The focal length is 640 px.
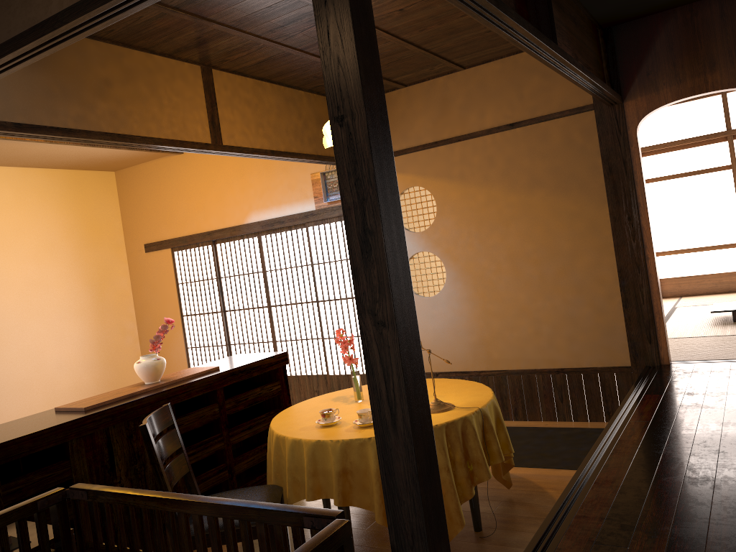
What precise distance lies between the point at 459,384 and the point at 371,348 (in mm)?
2583

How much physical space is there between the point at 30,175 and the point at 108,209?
1004 millimetres

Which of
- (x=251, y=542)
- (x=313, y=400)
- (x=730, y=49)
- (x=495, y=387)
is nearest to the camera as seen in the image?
(x=251, y=542)

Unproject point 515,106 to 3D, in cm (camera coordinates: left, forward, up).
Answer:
(-122, 524, 124)

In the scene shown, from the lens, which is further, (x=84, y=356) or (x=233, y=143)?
(x=84, y=356)

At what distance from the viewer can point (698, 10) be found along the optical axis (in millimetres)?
4519

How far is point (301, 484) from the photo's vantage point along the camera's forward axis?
129 inches

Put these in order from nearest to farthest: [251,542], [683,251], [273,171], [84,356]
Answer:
[251,542], [273,171], [84,356], [683,251]

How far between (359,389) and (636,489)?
67.2 inches

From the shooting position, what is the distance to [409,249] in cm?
585

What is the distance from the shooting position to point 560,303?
517 cm

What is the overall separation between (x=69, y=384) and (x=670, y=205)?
35.3 feet

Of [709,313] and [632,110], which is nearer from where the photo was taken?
[632,110]

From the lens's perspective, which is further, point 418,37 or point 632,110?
point 632,110

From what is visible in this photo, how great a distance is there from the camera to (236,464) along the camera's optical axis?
4094mm

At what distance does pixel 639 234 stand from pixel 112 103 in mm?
3784

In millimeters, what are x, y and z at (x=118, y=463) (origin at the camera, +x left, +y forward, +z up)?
(1324, 3377, -1094)

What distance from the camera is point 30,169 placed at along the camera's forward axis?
22.9 feet

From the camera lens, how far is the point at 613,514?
8.11 feet

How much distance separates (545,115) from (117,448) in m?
3.90

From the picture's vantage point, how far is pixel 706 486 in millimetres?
2596

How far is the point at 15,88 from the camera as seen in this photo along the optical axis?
10.6 ft

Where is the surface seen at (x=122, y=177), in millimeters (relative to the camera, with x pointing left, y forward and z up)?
(3015, 7826, 987)
